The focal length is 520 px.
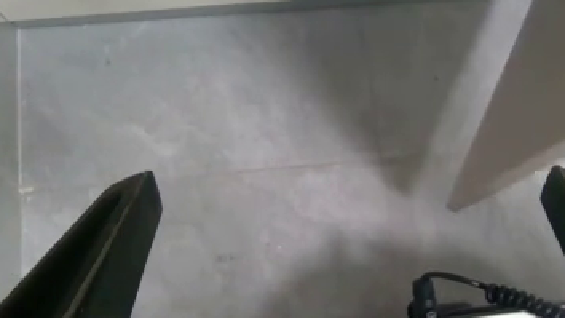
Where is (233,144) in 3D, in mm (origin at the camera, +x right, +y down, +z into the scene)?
(-78, -22, 849)

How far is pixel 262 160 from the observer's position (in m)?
0.842

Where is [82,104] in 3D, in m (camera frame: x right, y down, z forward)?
(-0.322, -0.085, 0.863)

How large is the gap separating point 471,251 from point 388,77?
0.320 m

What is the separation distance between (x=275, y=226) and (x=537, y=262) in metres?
0.425

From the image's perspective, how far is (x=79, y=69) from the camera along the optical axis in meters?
0.878

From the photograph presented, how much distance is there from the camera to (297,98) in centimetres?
87.1

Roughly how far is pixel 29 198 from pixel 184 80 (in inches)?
12.00

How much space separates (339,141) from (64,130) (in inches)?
17.30

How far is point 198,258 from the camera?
799mm

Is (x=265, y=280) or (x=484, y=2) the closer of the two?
(x=265, y=280)

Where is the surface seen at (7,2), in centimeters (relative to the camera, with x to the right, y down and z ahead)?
(-36.3, -20.5, 72.5)

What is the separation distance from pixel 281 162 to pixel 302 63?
17.5cm

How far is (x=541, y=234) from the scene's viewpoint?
80.3cm

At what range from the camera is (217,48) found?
89.1 centimetres

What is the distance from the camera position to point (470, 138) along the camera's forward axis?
33.52 inches

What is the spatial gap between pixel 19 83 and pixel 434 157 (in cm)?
68.2

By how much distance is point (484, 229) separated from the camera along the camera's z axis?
809 millimetres

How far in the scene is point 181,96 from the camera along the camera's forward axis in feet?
2.850
